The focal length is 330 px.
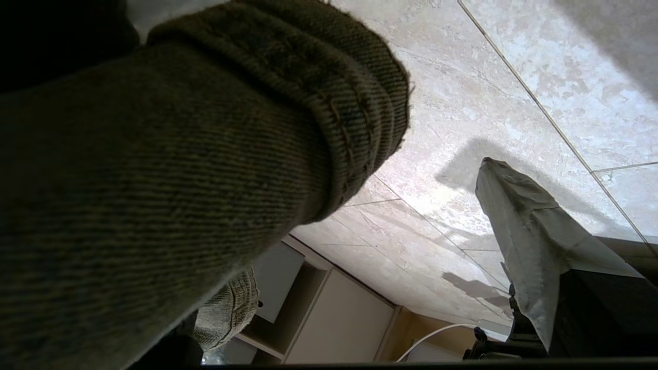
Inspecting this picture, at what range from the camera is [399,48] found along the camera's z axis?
0.377 meters

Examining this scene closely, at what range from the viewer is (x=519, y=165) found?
414mm

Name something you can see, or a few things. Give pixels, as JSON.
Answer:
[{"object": "denim", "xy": [180, 154]}]
